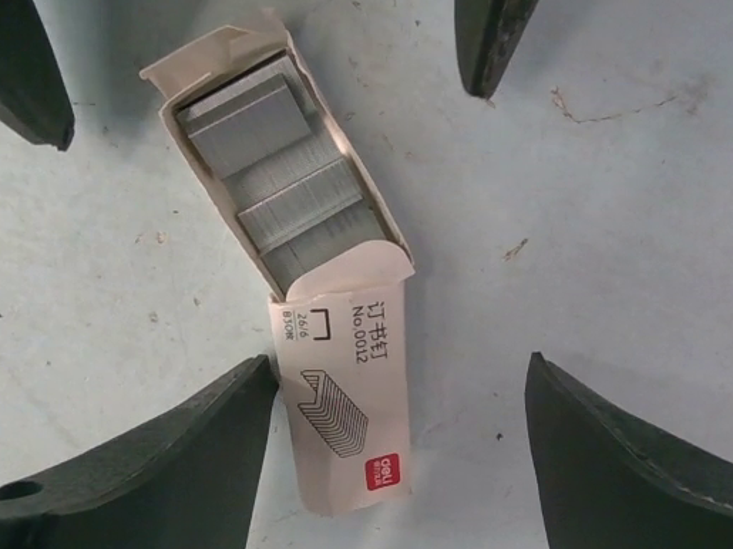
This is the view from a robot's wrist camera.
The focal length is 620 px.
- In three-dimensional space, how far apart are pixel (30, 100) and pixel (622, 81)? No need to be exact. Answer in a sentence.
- The distance is about 12 cm.
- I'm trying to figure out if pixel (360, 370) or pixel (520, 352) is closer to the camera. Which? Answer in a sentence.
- Pixel (360, 370) is in front.
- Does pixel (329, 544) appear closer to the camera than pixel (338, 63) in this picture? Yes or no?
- no
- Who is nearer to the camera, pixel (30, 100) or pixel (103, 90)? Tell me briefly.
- Going with pixel (30, 100).
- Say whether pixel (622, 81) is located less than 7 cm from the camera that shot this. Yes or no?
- no
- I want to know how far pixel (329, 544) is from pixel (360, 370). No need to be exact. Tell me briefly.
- Around 7 cm, point to point.
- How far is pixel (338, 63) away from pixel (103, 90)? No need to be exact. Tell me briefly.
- Around 5 cm.
